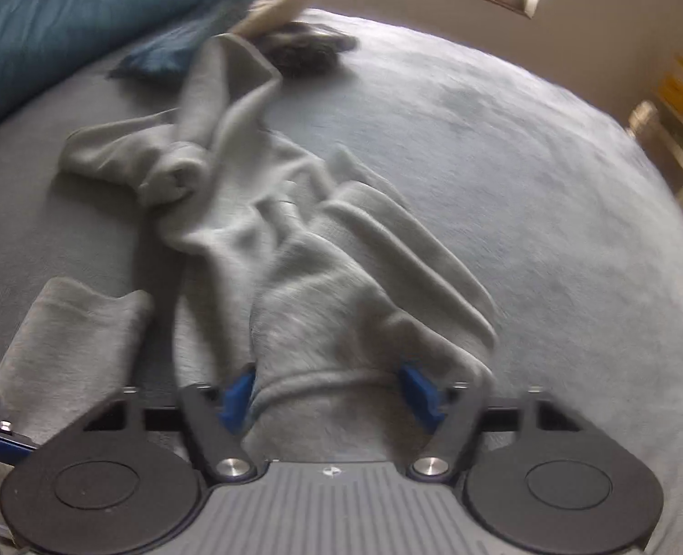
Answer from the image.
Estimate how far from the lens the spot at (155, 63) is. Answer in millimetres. Roughly 373 mm.
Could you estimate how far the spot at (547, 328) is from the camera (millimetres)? Roughly 249 mm.
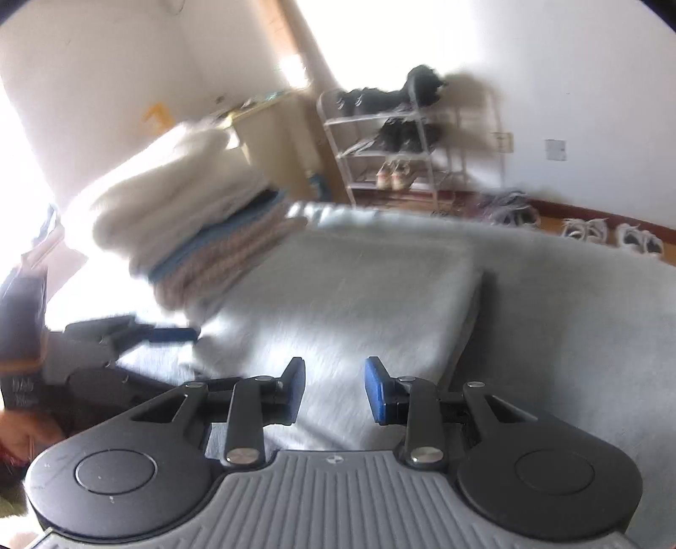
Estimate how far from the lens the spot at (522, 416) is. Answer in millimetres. Roughly 68 mm.
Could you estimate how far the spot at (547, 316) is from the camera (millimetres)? Roughly 217 mm.
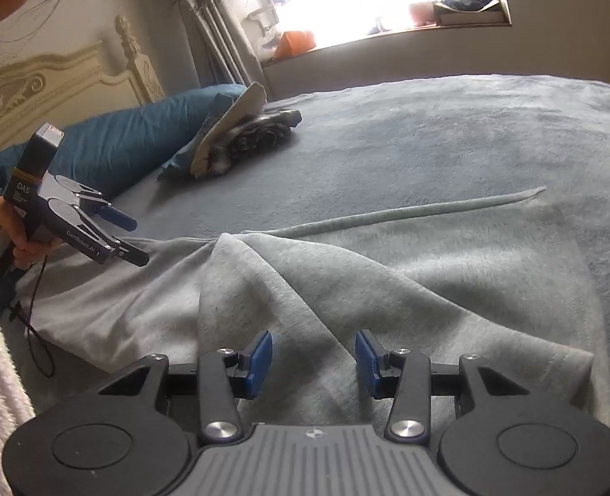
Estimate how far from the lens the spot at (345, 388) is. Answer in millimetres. Roughly 145 mm.
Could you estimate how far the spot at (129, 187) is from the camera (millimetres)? Roughly 861 mm.
